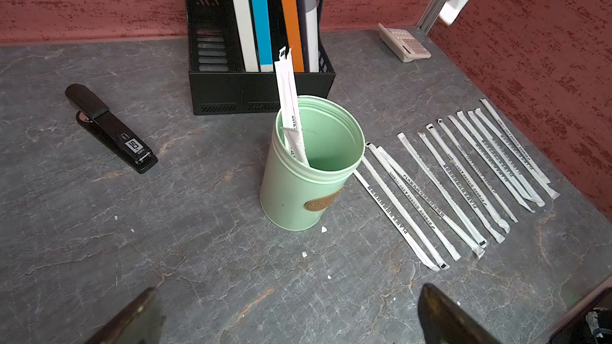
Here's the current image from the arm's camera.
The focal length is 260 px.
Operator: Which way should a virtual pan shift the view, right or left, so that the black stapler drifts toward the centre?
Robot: left
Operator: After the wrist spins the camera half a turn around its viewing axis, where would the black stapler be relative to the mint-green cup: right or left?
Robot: right
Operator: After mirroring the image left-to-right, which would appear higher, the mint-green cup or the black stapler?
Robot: the black stapler
